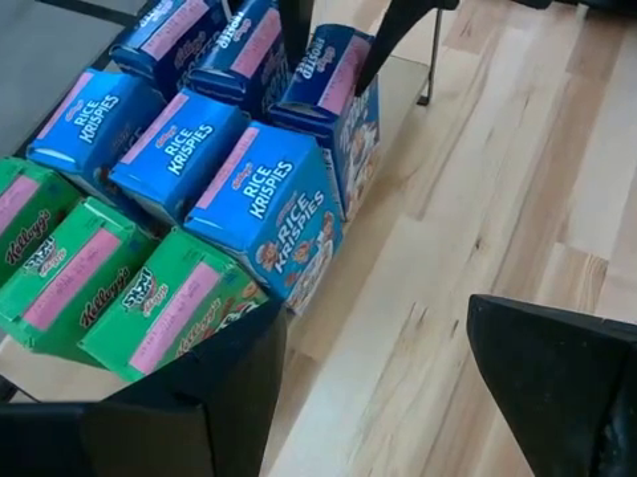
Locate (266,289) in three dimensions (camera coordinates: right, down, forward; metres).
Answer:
(-0.030, 0.030, 0.251)

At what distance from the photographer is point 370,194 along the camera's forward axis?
0.404 m

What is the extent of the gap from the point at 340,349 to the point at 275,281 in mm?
124

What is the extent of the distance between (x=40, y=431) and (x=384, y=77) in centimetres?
41.4

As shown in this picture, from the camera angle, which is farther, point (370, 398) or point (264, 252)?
point (370, 398)

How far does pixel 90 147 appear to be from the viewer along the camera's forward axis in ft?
0.827

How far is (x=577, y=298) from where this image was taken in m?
0.334

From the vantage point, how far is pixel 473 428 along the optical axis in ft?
0.997

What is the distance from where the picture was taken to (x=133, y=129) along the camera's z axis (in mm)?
278

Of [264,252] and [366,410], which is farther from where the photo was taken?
[366,410]

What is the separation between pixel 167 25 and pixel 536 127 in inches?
13.36

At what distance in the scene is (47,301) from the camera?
8.08 inches

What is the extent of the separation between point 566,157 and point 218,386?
1.384ft

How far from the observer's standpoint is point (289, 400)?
13.07 inches

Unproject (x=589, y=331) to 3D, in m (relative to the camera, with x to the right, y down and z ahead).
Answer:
(0.045, 0.015, 0.068)

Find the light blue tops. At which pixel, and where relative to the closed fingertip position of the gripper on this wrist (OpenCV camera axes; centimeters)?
(255, 190), offset (-4.6, -4.4, 10.8)

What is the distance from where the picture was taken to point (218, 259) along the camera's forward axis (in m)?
0.204
